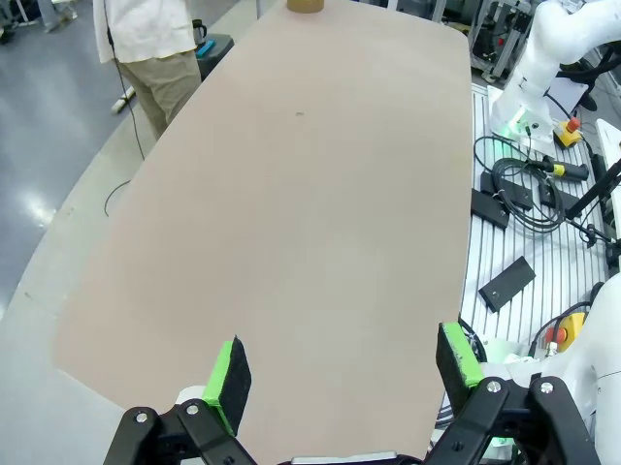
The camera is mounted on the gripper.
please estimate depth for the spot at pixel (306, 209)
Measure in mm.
570 millimeters
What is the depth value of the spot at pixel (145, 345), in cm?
46 centimeters
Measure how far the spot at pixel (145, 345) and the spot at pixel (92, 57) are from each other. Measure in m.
2.83 meters
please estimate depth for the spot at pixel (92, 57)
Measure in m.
2.22 meters
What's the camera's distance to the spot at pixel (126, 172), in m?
1.68 meters
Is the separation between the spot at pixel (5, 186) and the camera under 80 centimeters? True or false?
False
